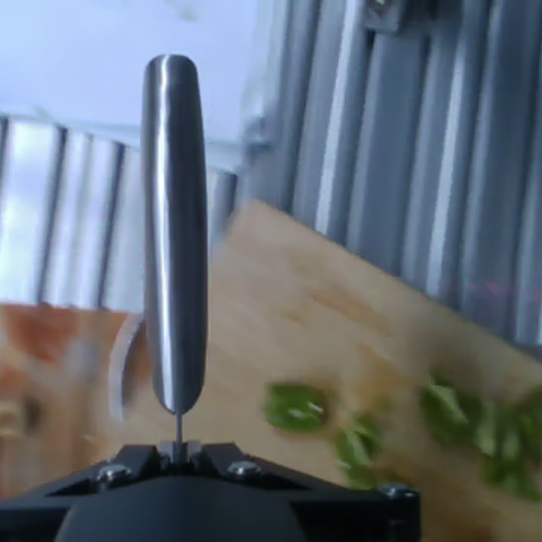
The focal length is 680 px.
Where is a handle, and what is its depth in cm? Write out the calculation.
Position in the image: (173, 140)
Edge pixels: (146, 236), (206, 234)
Apparent size = sqrt((206 - 146)^2 + (236 - 234)^2) = 60 px
True size ≈ 1.4 cm
Depth = focal length * true size / apparent size = 680 * 1.4 / 60 = 15.9 cm
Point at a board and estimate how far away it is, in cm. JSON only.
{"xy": [316, 322], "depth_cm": 44.4}
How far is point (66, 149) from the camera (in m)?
0.463
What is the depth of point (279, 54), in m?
0.462
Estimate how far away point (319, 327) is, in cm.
44.4
